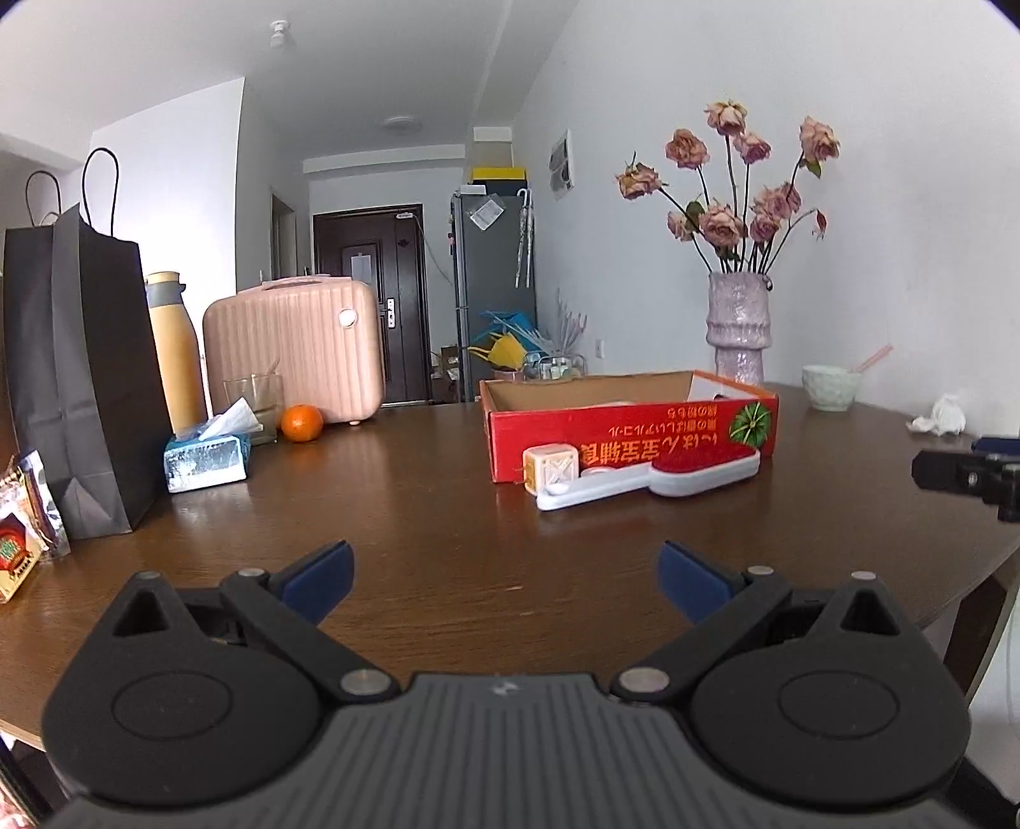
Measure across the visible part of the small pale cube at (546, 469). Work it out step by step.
Physical span ≈ 5.1 cm
Opposite edges: (523, 472), (579, 465)
Span in pixels = √((579 - 523)² + (472 - 465)²) = 56 px
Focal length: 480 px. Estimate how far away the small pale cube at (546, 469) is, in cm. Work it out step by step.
Depth = focal length × physical span / span in pixels = 480 × 5.1 / 56 = 43.7 cm
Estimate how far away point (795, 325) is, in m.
0.912
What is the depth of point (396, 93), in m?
2.855
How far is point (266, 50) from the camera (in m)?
1.883
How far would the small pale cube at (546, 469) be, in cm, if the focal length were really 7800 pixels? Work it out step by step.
Depth = focal length × physical span / span in pixels = 7800 × 5.1 / 56 = 710.4 cm
